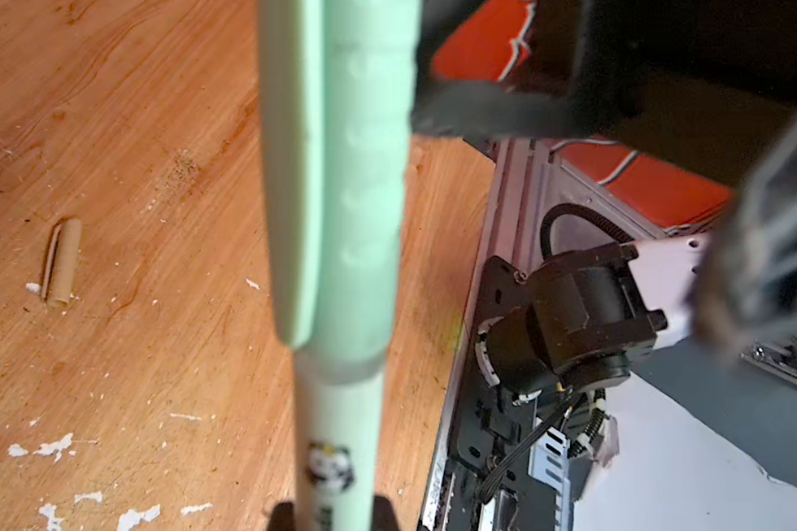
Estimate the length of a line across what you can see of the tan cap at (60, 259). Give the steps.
Physical size ≈ 5.8 cm
Edge pixels: (54, 305), (66, 217)
Size in the image = √((66 − 54)² + (305 − 217)²) = 89 px
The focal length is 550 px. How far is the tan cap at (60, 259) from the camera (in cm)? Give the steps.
Distance from the camera = focal length × physical size / size in the image = 550 × 5.8 / 89 = 35.8 cm
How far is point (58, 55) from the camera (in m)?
0.45
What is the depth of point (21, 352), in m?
0.33
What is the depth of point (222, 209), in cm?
44.4
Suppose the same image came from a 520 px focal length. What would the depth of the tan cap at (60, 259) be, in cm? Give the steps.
Distance from the camera = focal length × physical size / size in the image = 520 × 5.8 / 89 = 33.9 cm
